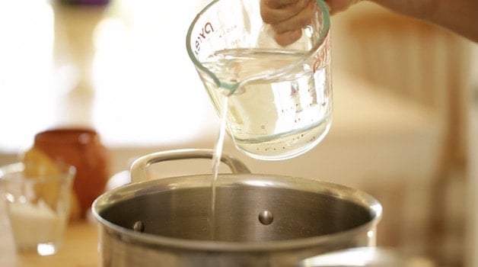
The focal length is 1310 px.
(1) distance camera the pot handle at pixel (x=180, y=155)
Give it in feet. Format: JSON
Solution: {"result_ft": 4.4}
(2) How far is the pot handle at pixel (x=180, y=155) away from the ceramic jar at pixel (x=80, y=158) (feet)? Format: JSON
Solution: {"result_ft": 1.4}
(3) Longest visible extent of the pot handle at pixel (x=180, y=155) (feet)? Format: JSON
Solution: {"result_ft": 0.4}
